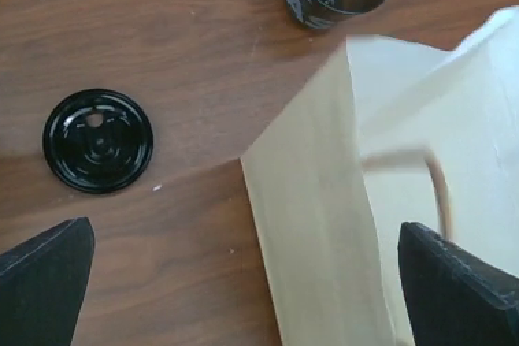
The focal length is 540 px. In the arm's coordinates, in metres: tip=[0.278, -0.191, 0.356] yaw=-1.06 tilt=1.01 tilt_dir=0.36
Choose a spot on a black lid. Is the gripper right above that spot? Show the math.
Black lid: pixel (97, 138)
Where the gripper would land: (170, 226)
Offset right in the image ≈ -0.064 m
Offset up in the image ≈ 0.076 m
Image right, in the arm's axes = (cos(yaw), sin(yaw)) = (cos(-1.06), sin(-1.06)) = (0.489, -0.872)
Image up, in the arm's axes = (-sin(yaw), cos(yaw)) = (0.872, 0.489)
Move = offset right × image right + offset up × image up = -0.064 × (0.489, -0.872) + 0.076 × (0.872, 0.489) = (0.035, 0.093) m
Goal = tip + move = (0.278, -0.191) + (0.035, 0.093) = (0.313, -0.098) m
Length of the move = √(0.035² + 0.093²) = 0.099 m
Lined up (within 0.02 m)? 0.099 ≥ 0.02, so no
